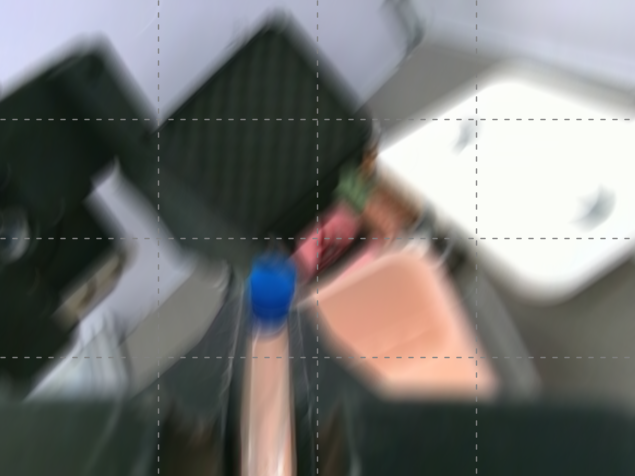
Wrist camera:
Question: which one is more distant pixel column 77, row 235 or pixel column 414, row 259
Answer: That would be pixel column 414, row 259.

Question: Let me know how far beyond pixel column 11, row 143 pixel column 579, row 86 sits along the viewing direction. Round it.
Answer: Pixel column 579, row 86 is farther by 0.42 meters.

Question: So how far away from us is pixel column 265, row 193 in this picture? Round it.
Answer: I'd say 0.70 meters.

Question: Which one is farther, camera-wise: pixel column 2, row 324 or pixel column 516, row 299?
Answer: Pixel column 516, row 299, by depth.

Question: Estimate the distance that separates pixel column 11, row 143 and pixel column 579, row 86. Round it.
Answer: Somewhere around 0.61 meters.

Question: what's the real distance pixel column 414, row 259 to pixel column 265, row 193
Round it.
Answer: Looks like 0.33 meters.

